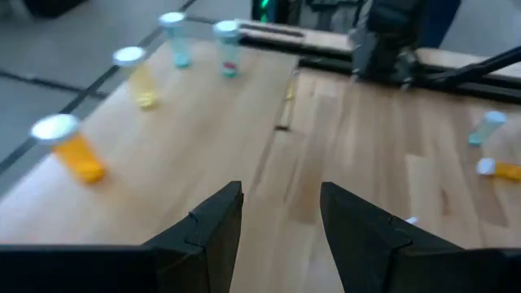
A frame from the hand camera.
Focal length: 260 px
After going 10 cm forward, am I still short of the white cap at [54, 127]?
no
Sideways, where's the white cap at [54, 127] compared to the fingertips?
left: 15.7 cm
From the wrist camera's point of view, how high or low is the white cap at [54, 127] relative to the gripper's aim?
up: 0.7 cm
